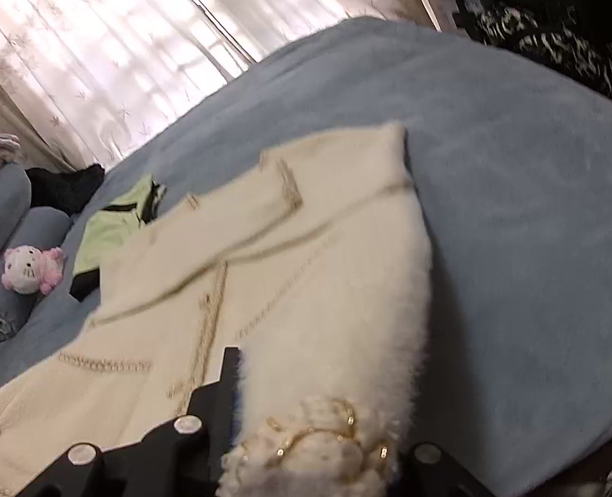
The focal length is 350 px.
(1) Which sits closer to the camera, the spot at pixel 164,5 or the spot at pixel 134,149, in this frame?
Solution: The spot at pixel 164,5.
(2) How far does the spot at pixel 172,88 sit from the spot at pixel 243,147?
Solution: 942 mm.
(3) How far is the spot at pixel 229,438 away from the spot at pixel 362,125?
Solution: 550 mm.
